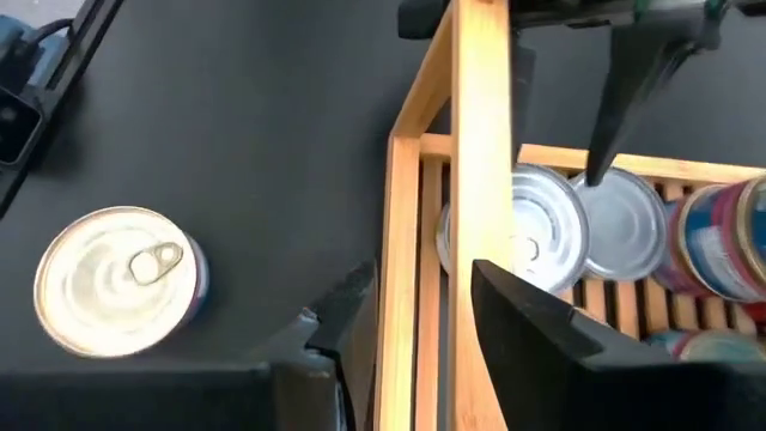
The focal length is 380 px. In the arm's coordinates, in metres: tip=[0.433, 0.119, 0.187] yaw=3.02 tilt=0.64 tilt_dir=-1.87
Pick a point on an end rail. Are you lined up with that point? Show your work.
End rail: at (480, 143)
Spot straight below the gripper: (364, 306)
Error right in the picture ≈ 0.027 m
Error up in the picture ≈ 0.053 m
Picture right, in the arm's axes = (cos(yaw), sin(yaw)) = (cos(3.02), sin(3.02)) = (-0.993, 0.121)
Picture up, in the arm's axes = (-sin(yaw), cos(yaw)) = (-0.121, -0.993)
Move = error right · picture right + error up · picture up = 0.027 · (-0.993, 0.121) + 0.053 · (-0.121, -0.993) = (-0.033, -0.049) m
Goal = tip + move = (0.433, 0.119) + (-0.033, -0.049) = (0.400, 0.070) m
Distance to move = √((-0.033)² + (-0.049)²) = 0.059 m
Lined up (within 0.02 m)? 0.059 ≥ 0.02, so no
